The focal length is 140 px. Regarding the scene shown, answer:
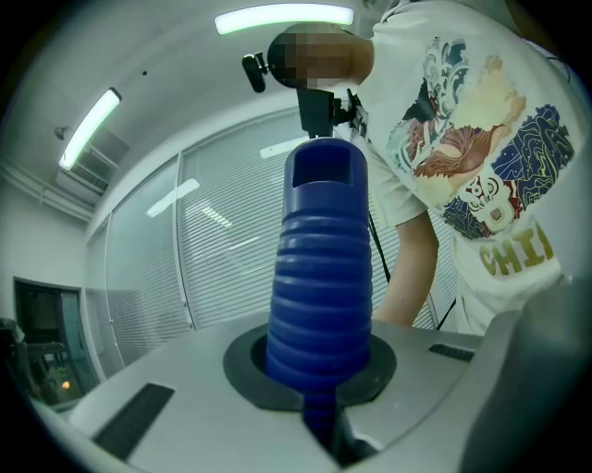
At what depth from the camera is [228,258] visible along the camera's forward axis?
0.70 meters

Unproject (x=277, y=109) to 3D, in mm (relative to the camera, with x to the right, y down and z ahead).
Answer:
(-175, -1119, 958)

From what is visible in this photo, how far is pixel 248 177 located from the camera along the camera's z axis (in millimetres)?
807

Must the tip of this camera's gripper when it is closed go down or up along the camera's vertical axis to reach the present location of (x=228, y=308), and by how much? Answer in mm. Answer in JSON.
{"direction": "down", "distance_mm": 314}

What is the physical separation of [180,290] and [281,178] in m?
0.91

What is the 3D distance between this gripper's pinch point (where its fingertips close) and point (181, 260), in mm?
936

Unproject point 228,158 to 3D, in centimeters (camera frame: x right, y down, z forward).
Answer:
(-50.4, -57.0, 86.6)

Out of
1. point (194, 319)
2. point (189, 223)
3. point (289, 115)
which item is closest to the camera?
point (194, 319)

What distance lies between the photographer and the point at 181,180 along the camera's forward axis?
0.86 metres

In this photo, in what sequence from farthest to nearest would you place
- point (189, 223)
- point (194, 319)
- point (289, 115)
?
point (289, 115), point (189, 223), point (194, 319)

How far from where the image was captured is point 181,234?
748 millimetres

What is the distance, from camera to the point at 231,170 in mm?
834

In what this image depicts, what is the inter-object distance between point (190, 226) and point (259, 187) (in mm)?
514

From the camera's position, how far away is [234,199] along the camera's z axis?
778mm

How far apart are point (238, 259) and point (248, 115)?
1.23 m

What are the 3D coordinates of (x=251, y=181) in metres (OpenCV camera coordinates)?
(-0.287, -0.344, 0.799)

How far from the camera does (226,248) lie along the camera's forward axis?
0.71 metres

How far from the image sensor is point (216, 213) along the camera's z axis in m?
0.77

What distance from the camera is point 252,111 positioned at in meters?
0.97

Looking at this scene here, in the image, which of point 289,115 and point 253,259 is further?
point 289,115

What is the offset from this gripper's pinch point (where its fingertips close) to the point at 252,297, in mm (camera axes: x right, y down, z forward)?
(-231, 248, 532)

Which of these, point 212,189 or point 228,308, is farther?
point 212,189

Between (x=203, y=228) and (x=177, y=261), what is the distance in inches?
10.69

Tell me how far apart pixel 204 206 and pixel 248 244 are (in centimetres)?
41.5

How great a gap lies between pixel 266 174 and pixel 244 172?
6.18 inches

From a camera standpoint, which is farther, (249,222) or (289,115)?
(289,115)
